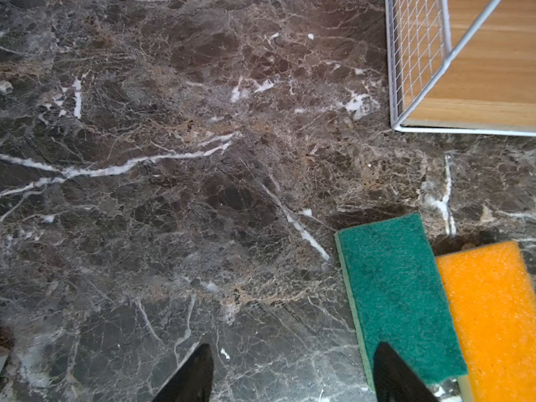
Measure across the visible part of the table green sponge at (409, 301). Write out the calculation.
Actual size ~ 7.3 cm
Edge pixels: (353, 314), (444, 293)
Size in pixels = sqrt((444 - 353)**2 + (314 - 293)**2) = 93 px
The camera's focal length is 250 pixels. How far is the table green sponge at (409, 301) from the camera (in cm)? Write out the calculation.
Distance from the camera = focal length * actual size / size in pixels = 250 * 7.3 / 93 = 19.6 cm
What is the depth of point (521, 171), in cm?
23.5
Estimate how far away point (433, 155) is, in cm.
23.6
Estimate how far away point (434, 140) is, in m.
0.239
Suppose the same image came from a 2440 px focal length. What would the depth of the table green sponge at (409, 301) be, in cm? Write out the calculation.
Distance from the camera = focal length * actual size / size in pixels = 2440 * 7.3 / 93 = 191.5 cm
